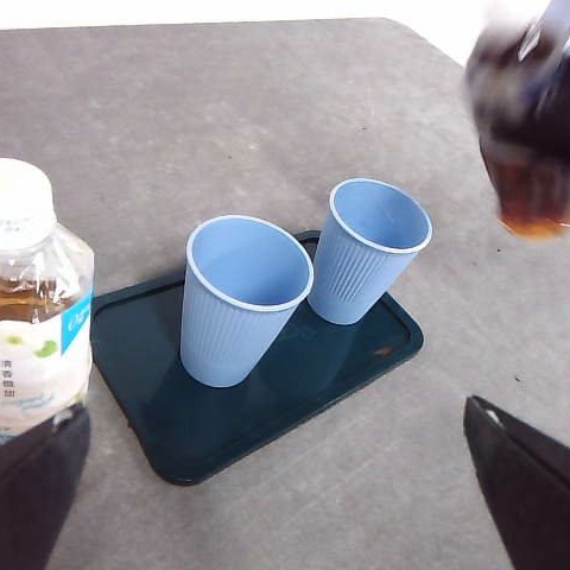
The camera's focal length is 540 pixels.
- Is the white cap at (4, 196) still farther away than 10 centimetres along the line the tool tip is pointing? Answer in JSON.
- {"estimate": false}
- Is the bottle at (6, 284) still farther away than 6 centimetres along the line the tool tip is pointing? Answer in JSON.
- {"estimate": true}
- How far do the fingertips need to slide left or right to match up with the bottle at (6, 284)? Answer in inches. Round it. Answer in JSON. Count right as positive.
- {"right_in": -4}
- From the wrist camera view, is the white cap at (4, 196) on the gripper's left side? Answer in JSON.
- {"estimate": true}
